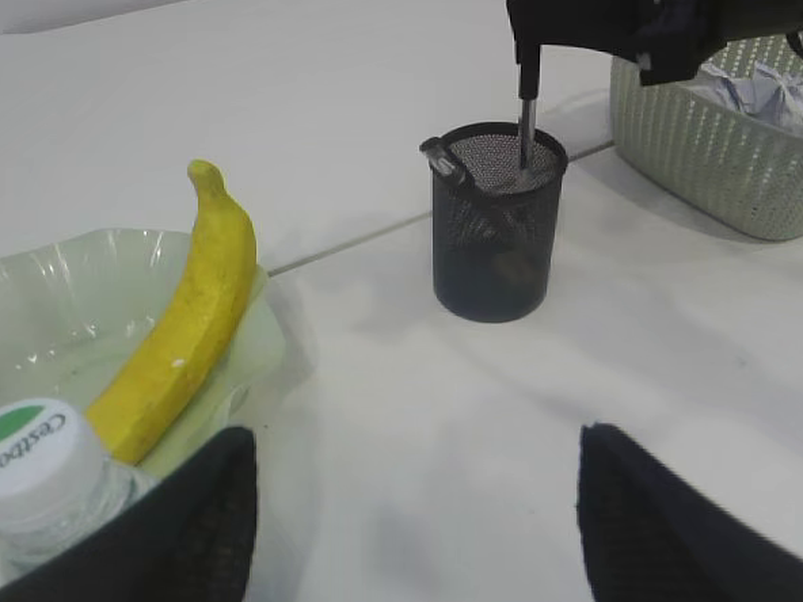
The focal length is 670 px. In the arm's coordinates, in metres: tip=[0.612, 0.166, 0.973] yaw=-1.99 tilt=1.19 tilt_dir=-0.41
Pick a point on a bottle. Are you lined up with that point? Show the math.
Bottle: at (46, 484)
Spot straight below the gripper: below the picture
Gap right in the picture ≈ -0.091 m
Gap up in the picture ≈ 0.022 m
Picture right, in the arm's axes = (cos(yaw), sin(yaw)) = (cos(-1.99), sin(-1.99)) = (-0.407, -0.913)
Picture up, in the arm's axes = (-sin(yaw), cos(yaw)) = (0.913, -0.407)
Move = gap right · picture right + gap up · picture up = -0.091 · (-0.407, -0.913) + 0.022 · (0.913, -0.407) = (0.057, 0.074) m
Goal = tip + move = (0.612, 0.166) + (0.057, 0.074) = (0.669, 0.240) m
Length of the move = √(0.057² + 0.074²) = 0.093 m
Lined up (within 0.02 m)? 0.093 ≥ 0.02, so no
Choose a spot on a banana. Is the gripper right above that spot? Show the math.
Banana: at (170, 365)
Spot straight below the gripper: below the picture
Gap right in the picture ≈ -0.135 m
Gap up in the picture ≈ 0.176 m
Picture right, in the arm's axes = (cos(yaw), sin(yaw)) = (cos(-1.99), sin(-1.99)) = (-0.407, -0.913)
Picture up, in the arm's axes = (-sin(yaw), cos(yaw)) = (0.913, -0.407)
Move = gap right · picture right + gap up · picture up = -0.135 · (-0.407, -0.913) + 0.176 · (0.913, -0.407) = (0.216, 0.052) m
Goal = tip + move = (0.612, 0.166) + (0.216, 0.052) = (0.828, 0.218) m
Length of the move = √(0.216² + 0.052²) = 0.222 m
Lined up (within 0.02 m)? 0.222 ≥ 0.02, so no
